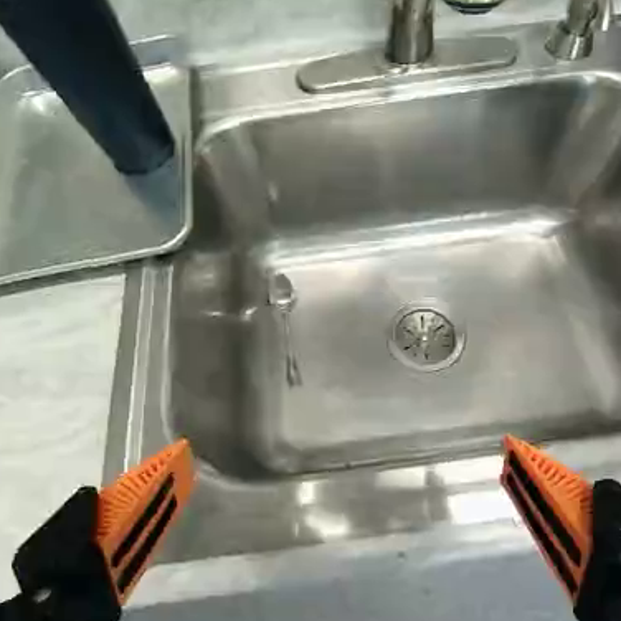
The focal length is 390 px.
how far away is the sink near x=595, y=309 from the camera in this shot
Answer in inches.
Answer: Around 20.2 inches.
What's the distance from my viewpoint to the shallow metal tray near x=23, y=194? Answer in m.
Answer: I'd say 0.417 meters.
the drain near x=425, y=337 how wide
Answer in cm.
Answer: Close to 9.5 centimeters.
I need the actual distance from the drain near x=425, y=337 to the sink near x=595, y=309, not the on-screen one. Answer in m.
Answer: approx 0.223 meters
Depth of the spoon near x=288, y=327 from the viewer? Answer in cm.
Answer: Close to 54.2 centimeters.
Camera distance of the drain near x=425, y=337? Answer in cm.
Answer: 52.4 centimeters, roughly.
